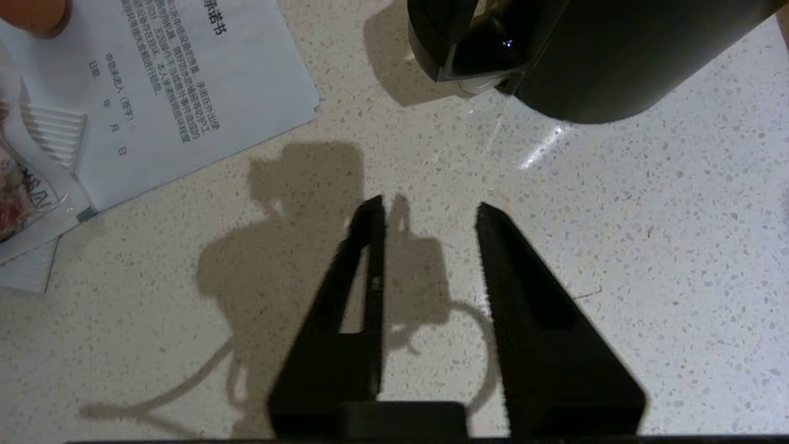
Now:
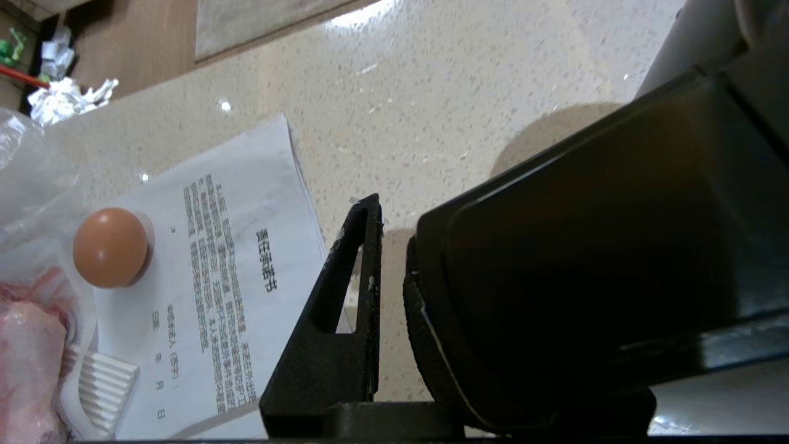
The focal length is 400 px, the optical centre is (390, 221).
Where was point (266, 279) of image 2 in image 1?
[214, 23]
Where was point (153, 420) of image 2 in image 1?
[115, 158]
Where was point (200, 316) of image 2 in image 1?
[146, 62]
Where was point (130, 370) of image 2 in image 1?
[77, 115]
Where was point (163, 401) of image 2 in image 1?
[122, 140]
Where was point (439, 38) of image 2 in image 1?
out of view
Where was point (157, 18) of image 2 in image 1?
out of view
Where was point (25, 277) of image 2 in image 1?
out of view
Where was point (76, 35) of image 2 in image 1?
out of view
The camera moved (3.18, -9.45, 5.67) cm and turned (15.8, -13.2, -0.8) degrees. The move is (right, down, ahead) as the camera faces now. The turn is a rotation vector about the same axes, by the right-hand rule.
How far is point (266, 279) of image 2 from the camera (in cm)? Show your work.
Same point in image 1: (214, 23)
Lens distortion: small
Corrected for the turn = (214, 23) rotated by (-15.8, 13.2, 0.8) degrees = (328, 154)
Disparity in y = 154 − 279 = -125 px
Pixels from centre = 154 − 221 = -67 px
Depth = (focal length × move down − pixels from centre × move ahead) / disparity = (400 × (-9.45) − (-67) × 5.67) / (-125) = (-3780 − (-379.89)) / (-125) = -3400.11 / (-125) = 27.2 cm
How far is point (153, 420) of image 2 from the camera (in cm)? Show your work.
Same point in image 1: (115, 158)
Lens distortion: small
Corrected for the turn = (115, 158) rotated by (-15.8, 13.2, 0.8) degrees = (235, 268)
Disparity in y = 268 − 420 = -152 px
Pixels from centre = 268 − 221 = 47 px
Depth = (focal length × move down − pixels from centre × move ahead) / disparity = (400 × (-9.45) − 47 × 5.67) / (-152) = (-3780 − 266.49) / (-152) = -4046.49 / (-152) = 26.6 cm
